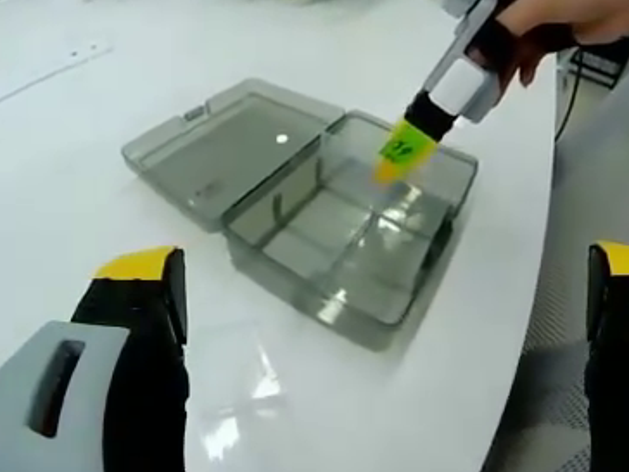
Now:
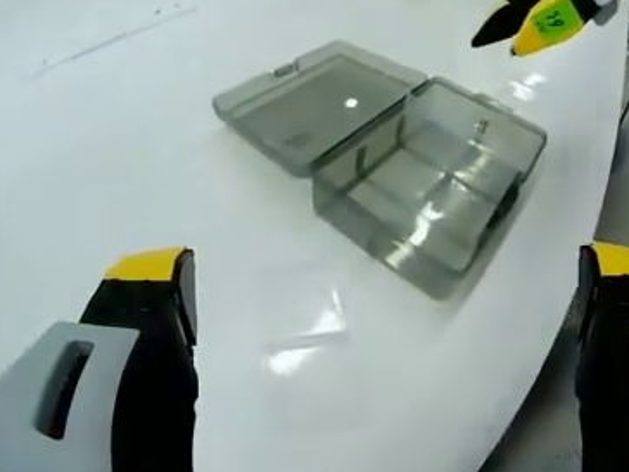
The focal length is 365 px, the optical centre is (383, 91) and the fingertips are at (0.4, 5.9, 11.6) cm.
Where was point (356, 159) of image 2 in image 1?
[273, 207]
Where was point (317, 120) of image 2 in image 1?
[228, 166]
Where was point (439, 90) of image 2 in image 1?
[358, 124]
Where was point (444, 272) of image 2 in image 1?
[380, 323]
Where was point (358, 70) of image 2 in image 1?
[272, 109]
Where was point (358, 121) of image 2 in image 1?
[273, 165]
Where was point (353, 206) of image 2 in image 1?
[270, 262]
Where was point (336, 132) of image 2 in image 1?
[249, 178]
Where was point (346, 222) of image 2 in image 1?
[267, 278]
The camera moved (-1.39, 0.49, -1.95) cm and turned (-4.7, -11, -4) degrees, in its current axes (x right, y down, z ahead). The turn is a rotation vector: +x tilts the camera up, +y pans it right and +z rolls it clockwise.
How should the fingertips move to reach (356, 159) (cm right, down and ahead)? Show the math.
Match in image 1: (273, 207)
Lens distortion: too large to triangulate
Estimated depth ≈ 26.5 cm
Right of the camera = (x - centre x) · depth / focal length = (356 - 383) · 26.5 / 365 = -2.0 cm
Down from the camera = (y - centre y) · depth / focal length = (159 - 91) · 26.5 / 365 = 4.9 cm
From the fingertips = (right, down, depth) - fingertips = (-2.0, 4.9, 26.5) - (0.4, 5.9, 11.6) = (-2.4, -1.0, 14.9) cm
Between the fingers? no
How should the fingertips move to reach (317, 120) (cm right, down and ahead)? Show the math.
Match in image 1: (228, 166)
Lens distortion: too large to triangulate
Estimated depth ≈ 28.8 cm
Right of the camera = (x - centre x) · depth / focal length = (317 - 383) · 28.8 / 365 = -5.2 cm
Down from the camera = (y - centre y) · depth / focal length = (120 - 91) · 28.8 / 365 = 2.3 cm
From the fingertips = (right, down, depth) - fingertips = (-5.2, 2.3, 28.8) - (0.4, 5.9, 11.6) = (-5.6, -3.6, 17.2) cm
Between the fingers? no
